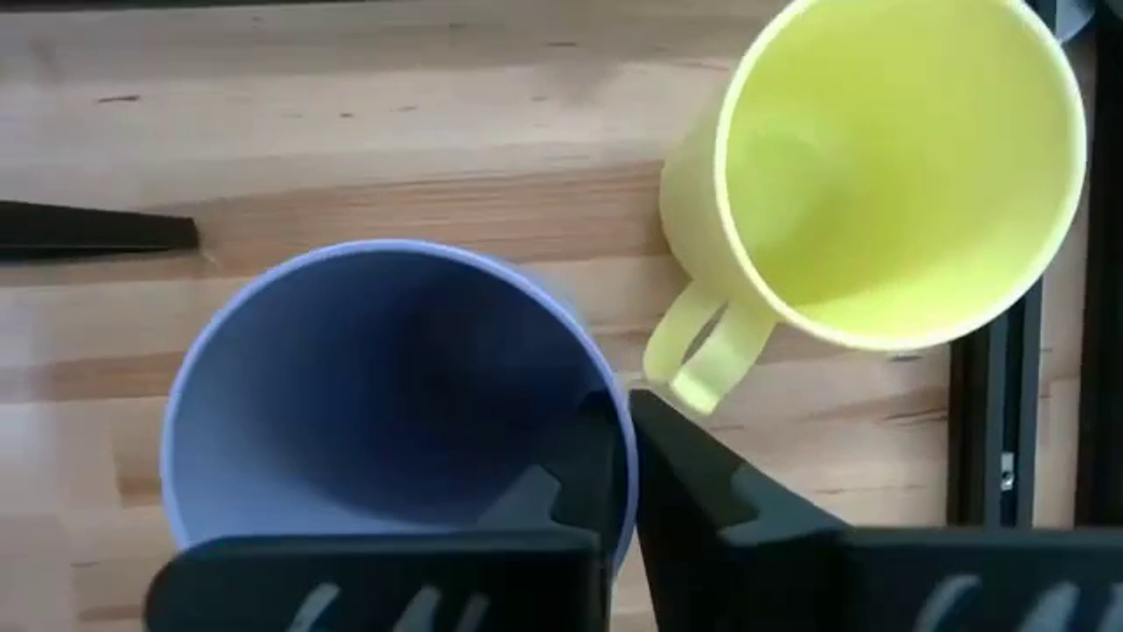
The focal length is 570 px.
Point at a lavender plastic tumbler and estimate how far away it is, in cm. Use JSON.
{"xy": [395, 404], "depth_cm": 14.5}
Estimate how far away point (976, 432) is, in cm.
21.9
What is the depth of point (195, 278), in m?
0.214
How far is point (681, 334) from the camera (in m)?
0.205
